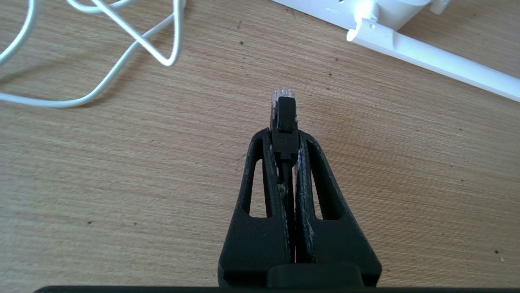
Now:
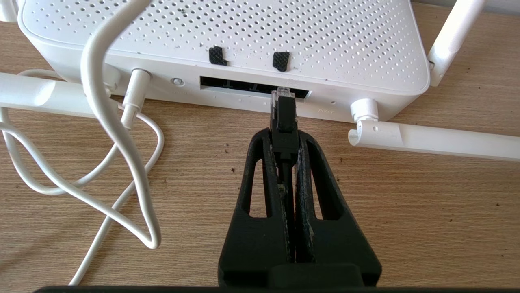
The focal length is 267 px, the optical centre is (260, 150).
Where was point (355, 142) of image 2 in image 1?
[351, 37]
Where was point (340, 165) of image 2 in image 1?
[334, 63]
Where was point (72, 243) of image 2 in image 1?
[98, 65]
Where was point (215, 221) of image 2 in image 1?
[219, 78]
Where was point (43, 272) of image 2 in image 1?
[72, 81]
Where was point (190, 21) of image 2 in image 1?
out of view
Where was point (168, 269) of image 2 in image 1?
[175, 104]
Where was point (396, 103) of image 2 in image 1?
[396, 12]
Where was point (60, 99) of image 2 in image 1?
out of view
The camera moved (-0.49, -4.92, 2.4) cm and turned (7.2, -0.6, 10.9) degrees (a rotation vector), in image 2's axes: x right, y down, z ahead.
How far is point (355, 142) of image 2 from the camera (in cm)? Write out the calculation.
In image 1: (351, 37)
Lens distortion: small
With the camera's turn undone = (351, 37) rotated by (-7.2, 0.6, -10.9) degrees = (331, 60)
Shift in y = 60 - 142 = -82 px
Pixels from centre = 60 - 150 = -90 px
Depth = (focal length * move down - pixels from centre * move ahead) / shift = (267 * (-4.92) - (-90) * 2.4) / (-82) = (-1313.64 - (-216)) / (-82) = -1097.64 / (-82) = 13.4 cm
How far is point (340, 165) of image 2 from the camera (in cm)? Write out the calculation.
In image 1: (334, 63)
Lens distortion: small
With the camera's turn undone = (334, 63) rotated by (-7.2, 0.6, -10.9) degrees = (320, 86)
Shift in y = 86 - 165 = -79 px
Pixels from centre = 86 - 150 = -64 px
Depth = (focal length * move down - pixels from centre * move ahead) / shift = (267 * (-4.92) - (-64) * 2.4) / (-79) = (-1313.64 - (-153.6)) / (-79) = -1160.04 / (-79) = 14.7 cm
